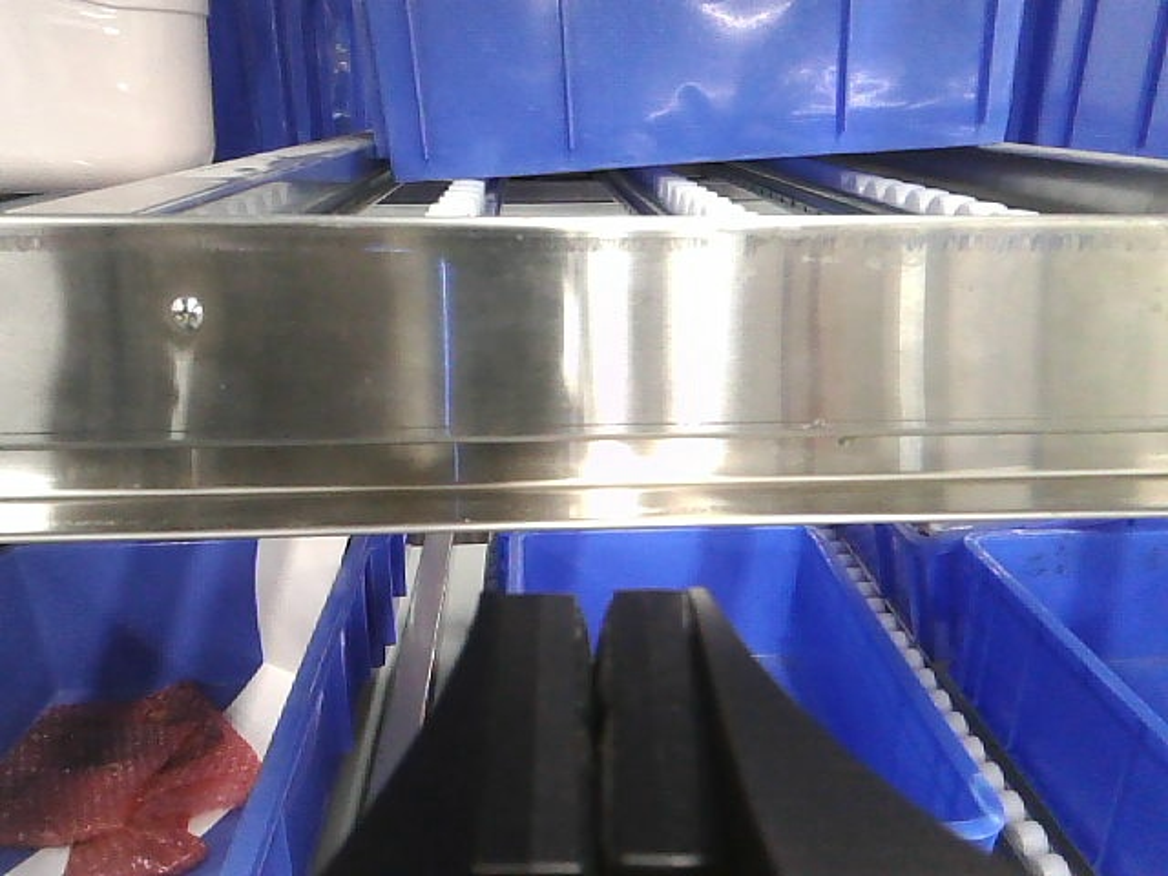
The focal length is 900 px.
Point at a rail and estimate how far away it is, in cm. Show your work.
Position in the image: (584, 365)
Opposite edges: (583, 220), (584, 527)
Size in the image = sqrt((584 - 583)^2 + (527 - 220)^2) = 307 px
Physical size: about 9.4 cm
Depth = focal length * physical size / size in the image = 900 * 9.4 / 307 = 27.6 cm
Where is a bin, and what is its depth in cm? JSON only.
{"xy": [103, 90], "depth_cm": 49.4}
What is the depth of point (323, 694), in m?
0.663
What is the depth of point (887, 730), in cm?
75.2
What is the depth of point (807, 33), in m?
0.592
